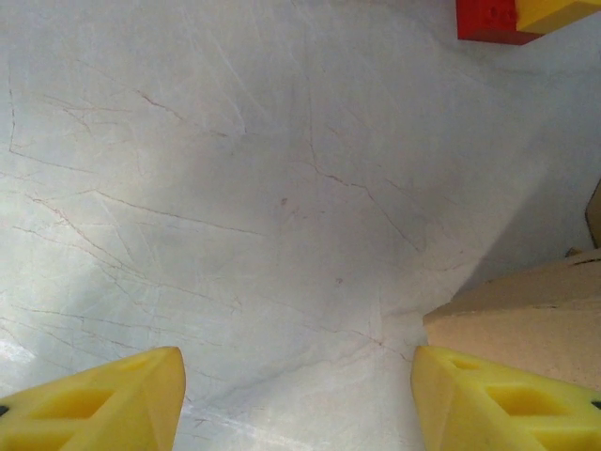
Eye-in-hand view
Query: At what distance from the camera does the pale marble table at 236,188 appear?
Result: 0.204 meters
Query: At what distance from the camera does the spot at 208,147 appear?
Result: 0.198 meters
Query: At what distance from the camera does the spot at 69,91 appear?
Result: 0.174 meters
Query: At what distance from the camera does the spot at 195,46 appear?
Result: 0.193 meters
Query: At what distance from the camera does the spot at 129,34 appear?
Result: 0.181 meters
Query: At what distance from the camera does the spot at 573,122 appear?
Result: 0.301 meters
